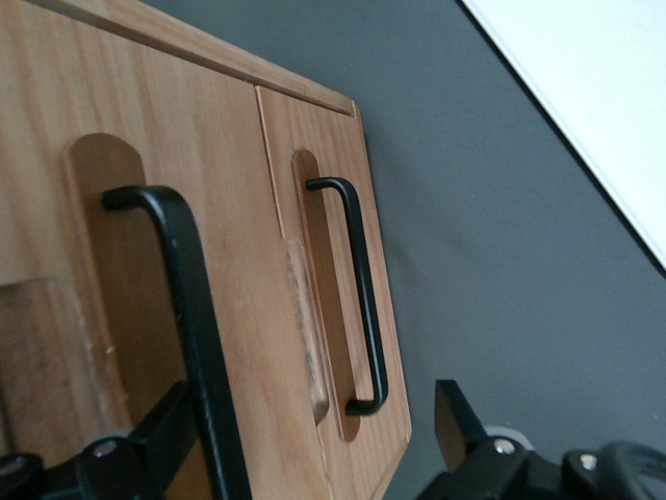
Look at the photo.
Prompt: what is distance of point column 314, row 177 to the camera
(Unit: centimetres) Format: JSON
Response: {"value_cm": 28.7}

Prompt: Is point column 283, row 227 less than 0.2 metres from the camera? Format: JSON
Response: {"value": false}

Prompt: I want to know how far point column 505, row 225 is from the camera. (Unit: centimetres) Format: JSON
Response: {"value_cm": 35.3}

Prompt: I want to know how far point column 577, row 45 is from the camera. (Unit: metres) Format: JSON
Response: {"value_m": 0.307}

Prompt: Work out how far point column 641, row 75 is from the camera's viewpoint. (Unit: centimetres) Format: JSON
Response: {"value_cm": 29.3}

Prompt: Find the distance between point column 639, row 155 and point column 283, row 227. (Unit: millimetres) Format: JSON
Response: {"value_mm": 275}

